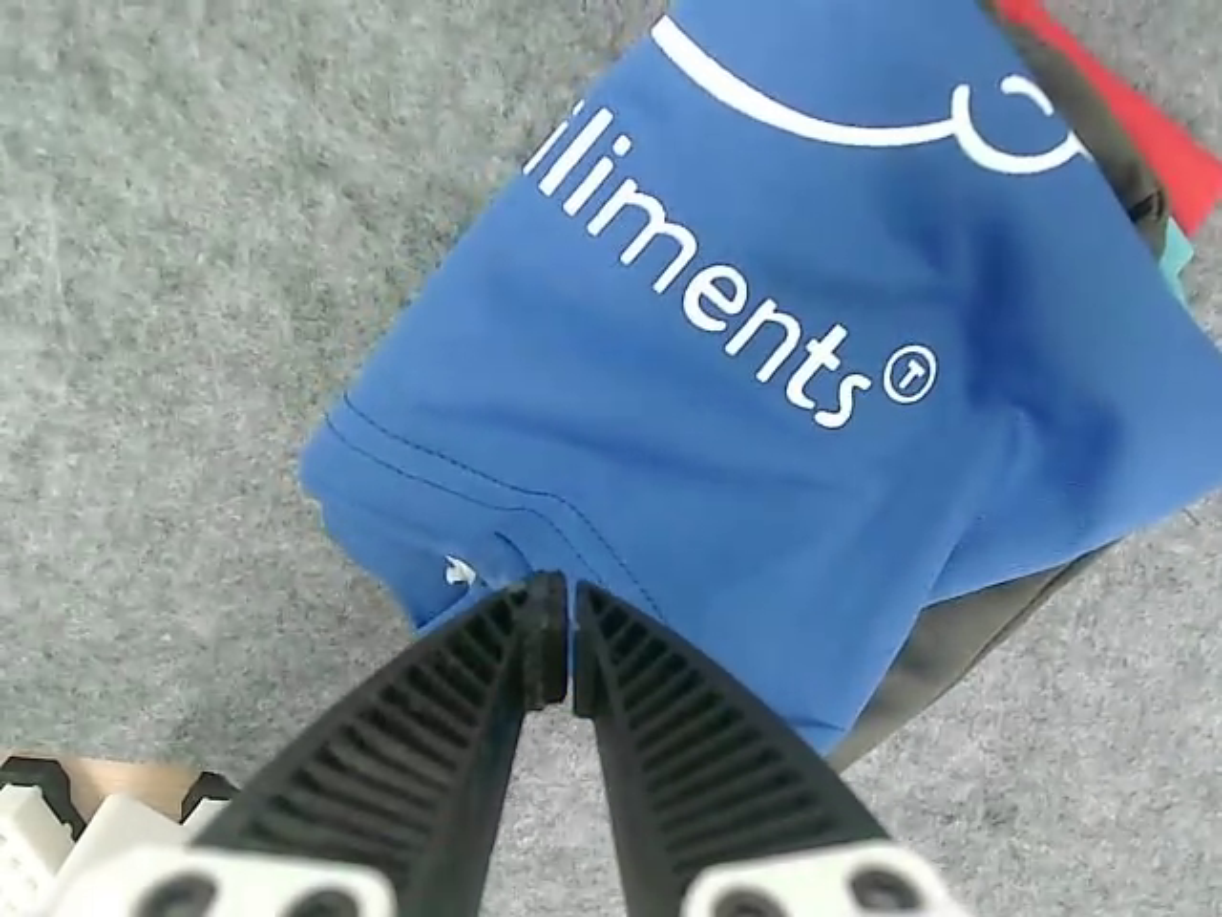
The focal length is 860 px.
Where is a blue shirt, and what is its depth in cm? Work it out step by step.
Position in the image: (812, 348)
Edges: (409, 609), (1083, 151)
Apparent span = √((1083 − 409)² + (609 − 151)²) = 815 px
Actual span ≈ 17.6 cm
Distance = focal length × actual span / apparent span = 860 × 17.6 / 815 = 18.6 cm
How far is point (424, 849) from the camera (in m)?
0.081
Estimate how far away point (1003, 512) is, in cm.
19.1
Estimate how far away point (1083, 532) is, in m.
0.186
